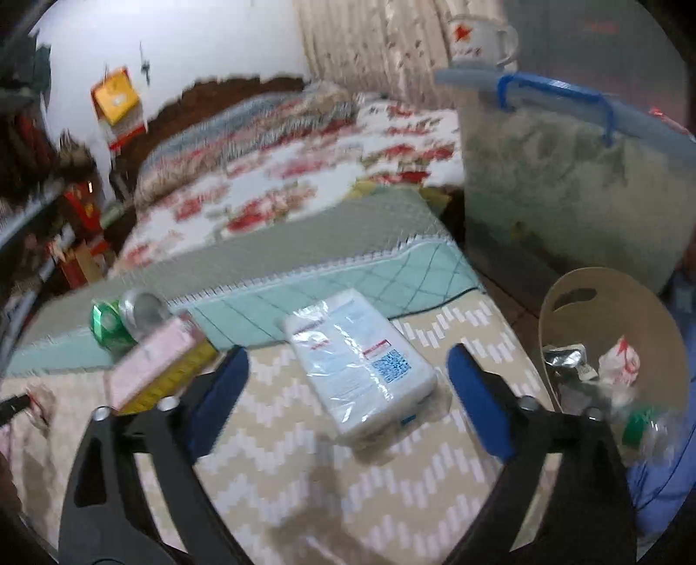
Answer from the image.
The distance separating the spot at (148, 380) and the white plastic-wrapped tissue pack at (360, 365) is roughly 17.4 cm.
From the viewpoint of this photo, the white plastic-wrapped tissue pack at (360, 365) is 14.7 cm away.
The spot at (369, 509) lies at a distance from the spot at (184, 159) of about 164.2 cm.
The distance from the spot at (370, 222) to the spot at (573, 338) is 30.2 cm.
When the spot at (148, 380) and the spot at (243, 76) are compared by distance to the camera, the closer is the spot at (148, 380).
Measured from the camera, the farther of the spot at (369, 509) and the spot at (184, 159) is the spot at (184, 159).
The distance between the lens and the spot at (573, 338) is 23.9 cm.
